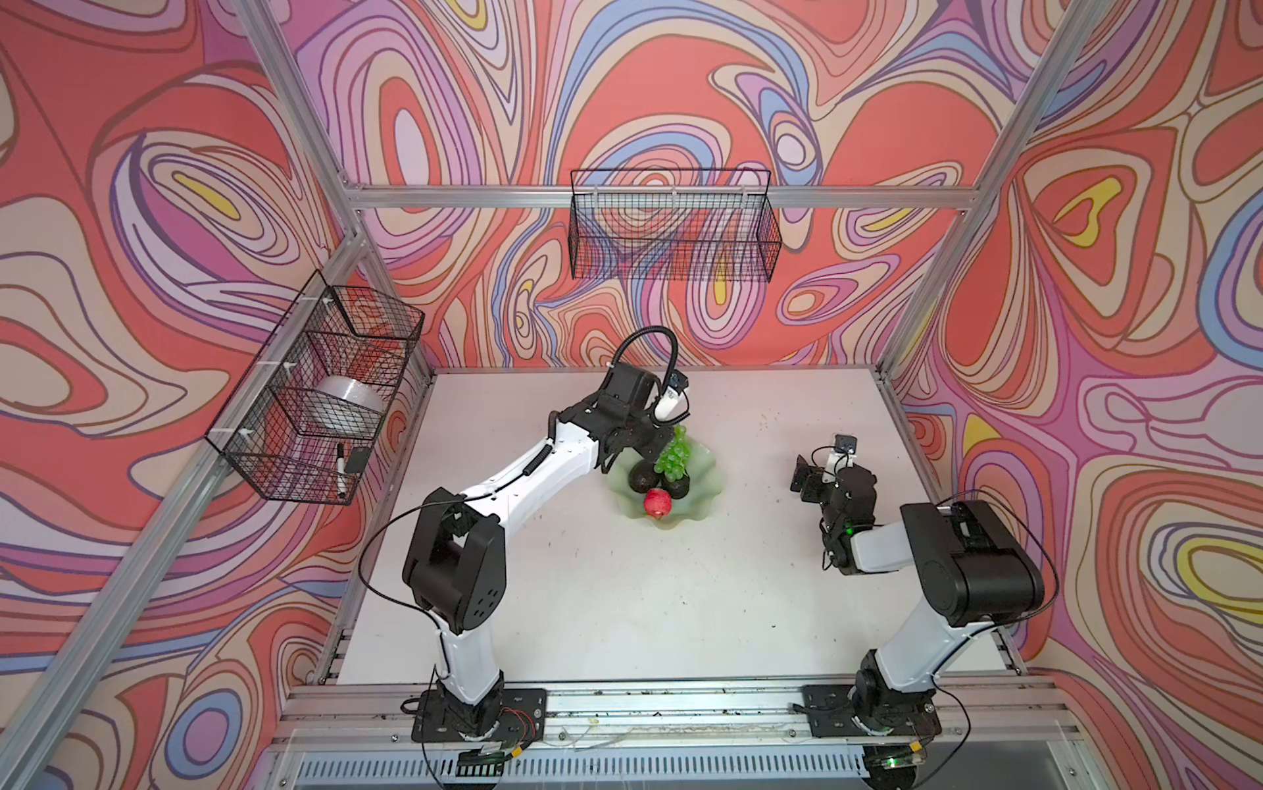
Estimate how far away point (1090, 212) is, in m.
0.714
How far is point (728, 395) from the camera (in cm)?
119.3
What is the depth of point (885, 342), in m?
1.237
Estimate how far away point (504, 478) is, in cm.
53.1
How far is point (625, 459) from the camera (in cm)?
100.7
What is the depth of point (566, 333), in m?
1.193
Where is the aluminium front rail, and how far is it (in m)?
(724, 721), 0.748 m
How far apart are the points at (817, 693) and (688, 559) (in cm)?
29.7
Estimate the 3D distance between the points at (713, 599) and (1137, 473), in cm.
63.5
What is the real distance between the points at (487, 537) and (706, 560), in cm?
55.8
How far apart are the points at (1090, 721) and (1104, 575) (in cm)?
23.2
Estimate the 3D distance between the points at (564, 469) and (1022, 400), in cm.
80.6
